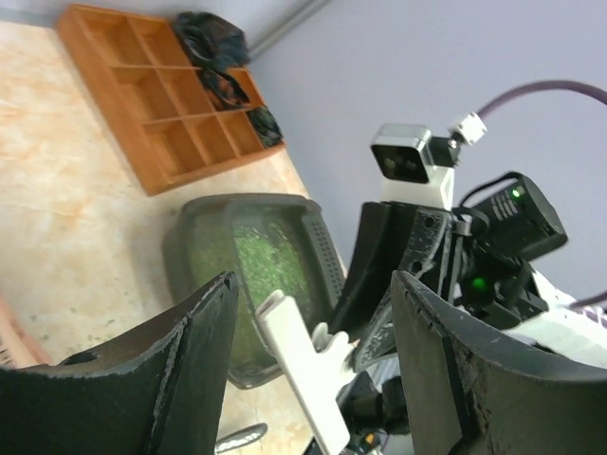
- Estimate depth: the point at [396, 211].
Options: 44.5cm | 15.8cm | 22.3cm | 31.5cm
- 31.5cm
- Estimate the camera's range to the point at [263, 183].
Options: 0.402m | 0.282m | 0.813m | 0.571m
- 0.813m
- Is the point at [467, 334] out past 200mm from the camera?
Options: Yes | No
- No
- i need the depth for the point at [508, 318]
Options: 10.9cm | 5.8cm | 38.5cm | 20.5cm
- 38.5cm
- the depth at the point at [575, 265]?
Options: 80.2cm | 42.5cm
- 80.2cm
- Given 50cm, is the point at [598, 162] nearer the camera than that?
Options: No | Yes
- No
